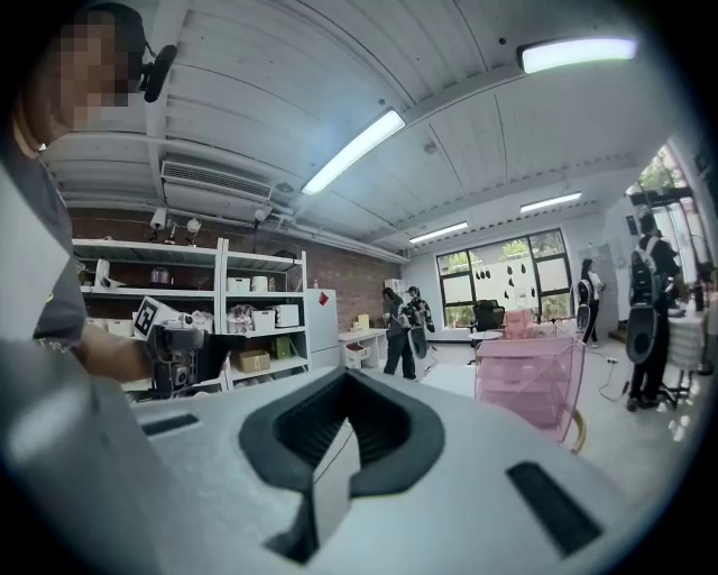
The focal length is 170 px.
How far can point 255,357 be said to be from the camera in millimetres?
1572

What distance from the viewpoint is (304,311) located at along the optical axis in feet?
6.870

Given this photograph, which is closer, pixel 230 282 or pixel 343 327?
pixel 230 282

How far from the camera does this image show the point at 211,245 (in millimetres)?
1897

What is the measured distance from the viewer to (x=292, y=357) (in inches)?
83.16

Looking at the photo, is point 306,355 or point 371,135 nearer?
point 371,135

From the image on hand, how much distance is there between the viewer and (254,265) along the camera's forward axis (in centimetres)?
205.8

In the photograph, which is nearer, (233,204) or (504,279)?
(233,204)

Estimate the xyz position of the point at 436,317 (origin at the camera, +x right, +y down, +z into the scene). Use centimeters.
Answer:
(248.8, 89.7, 465.3)

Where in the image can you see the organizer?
[527,383]

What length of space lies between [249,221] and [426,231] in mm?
3793

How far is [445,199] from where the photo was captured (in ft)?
8.356

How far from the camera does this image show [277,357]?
6.635 feet

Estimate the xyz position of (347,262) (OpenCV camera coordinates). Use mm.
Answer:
(-121, -561, 3830)

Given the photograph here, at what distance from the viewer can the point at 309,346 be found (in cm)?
205.9

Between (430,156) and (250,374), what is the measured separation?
3212mm

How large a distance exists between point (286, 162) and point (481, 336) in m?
3.450

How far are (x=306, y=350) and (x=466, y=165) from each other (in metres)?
3.229
